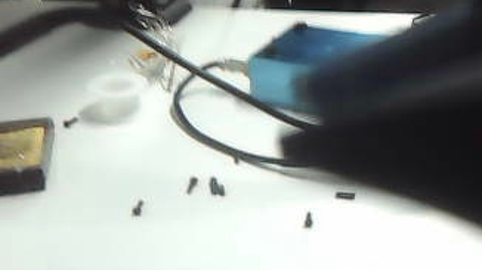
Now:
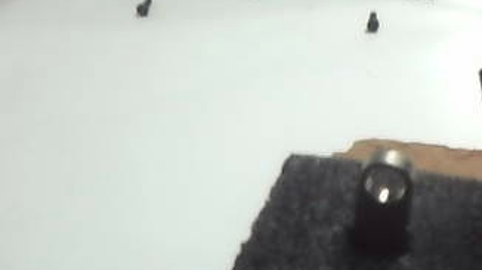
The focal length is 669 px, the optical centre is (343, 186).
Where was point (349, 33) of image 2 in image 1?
[291, 228]
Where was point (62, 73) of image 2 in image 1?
[78, 264]
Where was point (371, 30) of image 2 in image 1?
[307, 226]
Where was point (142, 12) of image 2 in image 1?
[136, 212]
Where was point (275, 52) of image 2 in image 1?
[237, 245]
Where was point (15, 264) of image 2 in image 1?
out of view
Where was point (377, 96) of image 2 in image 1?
out of view
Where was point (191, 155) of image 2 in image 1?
out of view
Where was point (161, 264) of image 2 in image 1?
out of view
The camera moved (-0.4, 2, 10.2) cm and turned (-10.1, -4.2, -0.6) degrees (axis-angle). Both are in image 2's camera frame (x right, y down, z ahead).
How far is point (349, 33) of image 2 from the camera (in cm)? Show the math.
In image 1: (291, 228)
Lens distortion: small
Corrected for the turn = (291, 228) rotated by (10.1, 4.2, 0.6) degrees = (340, 109)
Disparity in y = 109 − 33 = 76 px
Pixels from centre = 109 − 186 = -77 px
Depth = (focal length × move down − pixels from centre × move ahead) / disparity = (669 × 2 − (-77) × 10.2) / 76 = (1338 − (-785.4)) / 76 = 2123.4 / 76 = 27.9 cm
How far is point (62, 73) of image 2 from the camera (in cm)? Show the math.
In image 1: (78, 264)
Lens distortion: small
Corrected for the turn = (78, 264) rotated by (10.1, 4.2, 0.6) degrees = (134, 143)
Disparity in x = 134 − 62 = 72 px
Pixels from centre = 134 − 343 = -209 px
Depth = (focal length × move right − pixels from centre × move ahead) / disparity = (669 × (-0.4) − (-209) × 10.2) / 72 = (-267.6 − (-2131.8)) / 72 = 1864.2 / 72 = 25.9 cm
